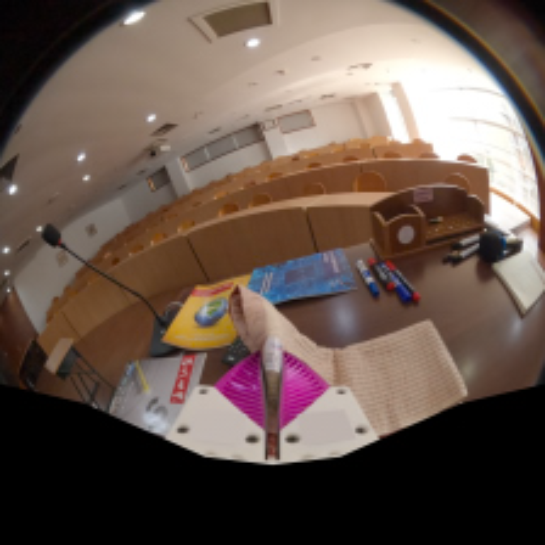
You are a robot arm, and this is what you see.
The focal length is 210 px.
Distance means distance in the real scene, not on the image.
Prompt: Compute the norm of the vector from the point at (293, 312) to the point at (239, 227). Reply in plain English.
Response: From the point at (293, 312) to the point at (239, 227) it is 196 centimetres.

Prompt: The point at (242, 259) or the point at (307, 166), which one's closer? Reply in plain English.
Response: Between the point at (307, 166) and the point at (242, 259), the lens is nearest to the point at (242, 259).

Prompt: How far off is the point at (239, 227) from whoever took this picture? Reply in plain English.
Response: The distance between the lens and the point at (239, 227) is 229 centimetres.

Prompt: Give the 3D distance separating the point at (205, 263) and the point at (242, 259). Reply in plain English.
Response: Measured in 3D, the distance from the point at (205, 263) to the point at (242, 259) is 61 centimetres.

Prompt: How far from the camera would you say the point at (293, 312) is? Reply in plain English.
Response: The point at (293, 312) sits 46 centimetres from the camera.

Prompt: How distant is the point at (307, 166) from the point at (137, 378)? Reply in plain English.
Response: The straight-line distance between the point at (137, 378) and the point at (307, 166) is 385 centimetres.

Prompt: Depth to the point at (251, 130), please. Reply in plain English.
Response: The distance from the camera to the point at (251, 130) comes out to 584 centimetres.

